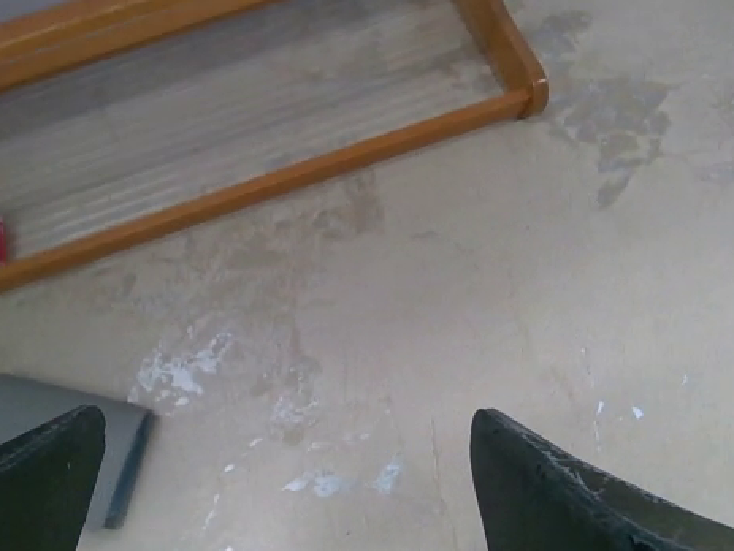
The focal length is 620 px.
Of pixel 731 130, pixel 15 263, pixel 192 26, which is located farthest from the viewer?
pixel 192 26

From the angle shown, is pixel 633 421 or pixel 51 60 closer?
pixel 633 421

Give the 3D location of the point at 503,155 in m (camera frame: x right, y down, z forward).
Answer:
(0.096, -0.084, 0.452)

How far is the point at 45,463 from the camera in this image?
10.9 cm

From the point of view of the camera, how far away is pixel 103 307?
0.406 meters

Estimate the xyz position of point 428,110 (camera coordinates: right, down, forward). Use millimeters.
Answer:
(45, -121, 467)

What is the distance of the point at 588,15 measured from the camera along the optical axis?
504 mm

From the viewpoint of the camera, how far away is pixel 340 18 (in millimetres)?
502

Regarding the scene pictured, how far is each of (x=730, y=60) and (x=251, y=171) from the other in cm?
36.3

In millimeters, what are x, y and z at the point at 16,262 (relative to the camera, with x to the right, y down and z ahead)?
(-229, -9, 388)

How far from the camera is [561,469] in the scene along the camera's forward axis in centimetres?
10.4

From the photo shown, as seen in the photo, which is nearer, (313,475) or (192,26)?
(313,475)

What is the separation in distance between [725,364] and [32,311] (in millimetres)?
451

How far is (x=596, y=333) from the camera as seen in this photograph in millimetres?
400

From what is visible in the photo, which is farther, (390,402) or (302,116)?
(302,116)

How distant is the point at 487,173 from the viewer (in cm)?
44.7

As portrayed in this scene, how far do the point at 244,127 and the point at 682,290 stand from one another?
1.057 ft

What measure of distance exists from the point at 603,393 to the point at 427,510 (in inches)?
5.13

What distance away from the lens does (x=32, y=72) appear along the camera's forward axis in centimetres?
46.5

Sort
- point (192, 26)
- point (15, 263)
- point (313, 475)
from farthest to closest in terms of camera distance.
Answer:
point (192, 26) > point (15, 263) > point (313, 475)

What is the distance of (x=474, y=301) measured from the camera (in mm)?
408

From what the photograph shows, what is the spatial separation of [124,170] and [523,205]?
287 mm

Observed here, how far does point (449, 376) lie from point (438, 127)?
172 millimetres
